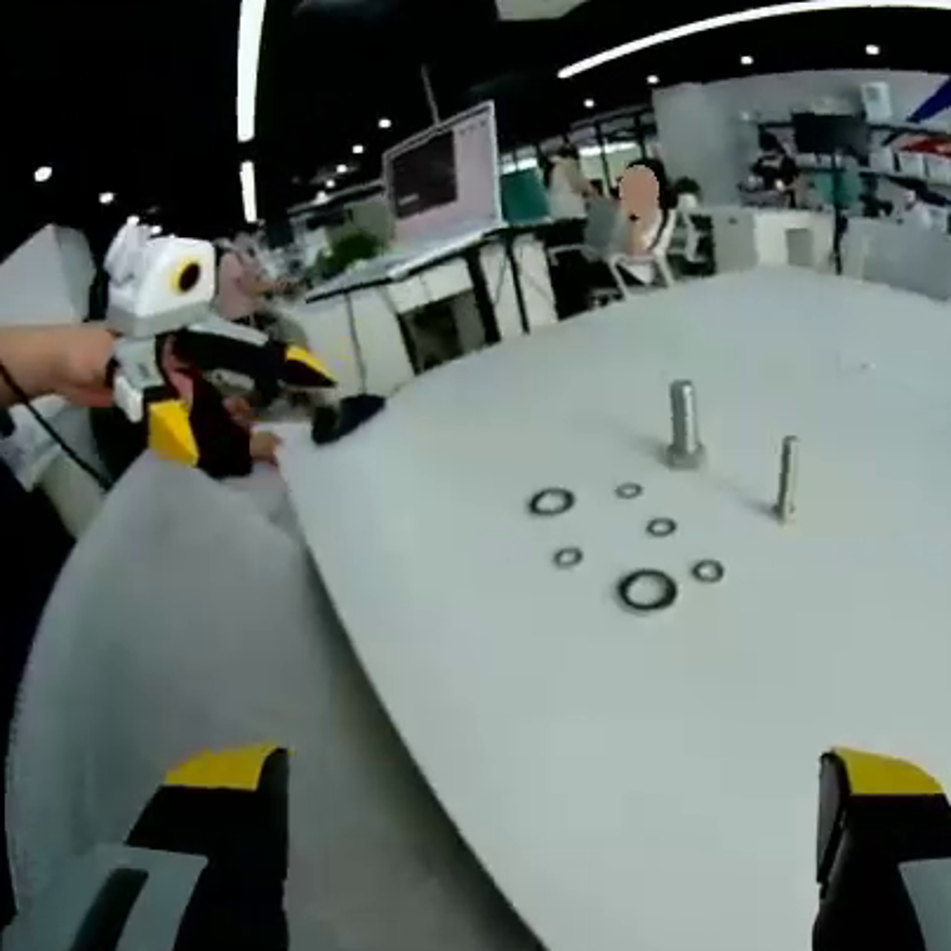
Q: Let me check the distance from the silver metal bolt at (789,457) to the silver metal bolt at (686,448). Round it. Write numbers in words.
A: ten centimetres
